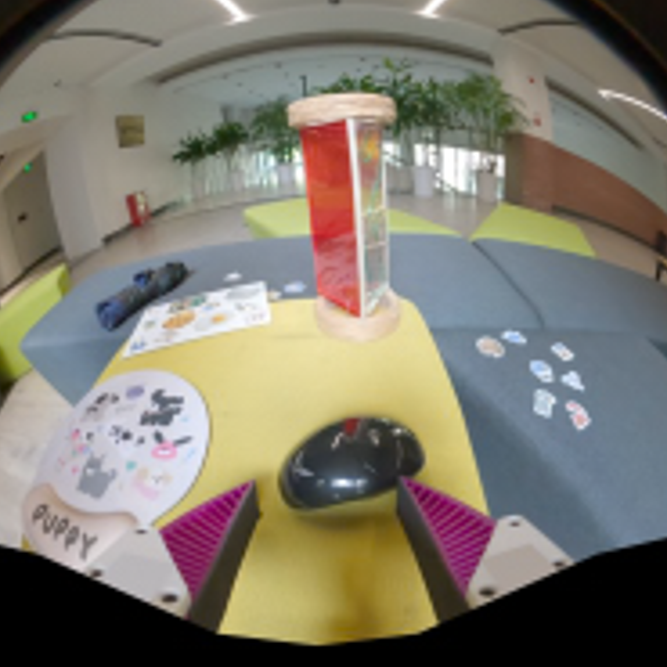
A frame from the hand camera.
Which is nearer to the camera, would you say: the spot at (445, 268) or the spot at (210, 192)? The spot at (445, 268), I think.
Judge whether the spot at (459, 149) lies more than 200 centimetres away from the camera. Return a boolean. True
need distance the spot at (210, 192) to the spot at (362, 531)
Give it in cm. About 681.4 centimetres apart.
Is the separation between the spot at (420, 308) and the camera under 100 centimetres? Return a boolean. True
Say the depth of the spot at (257, 326). Give it in cm. Approximately 38.2 centimetres.
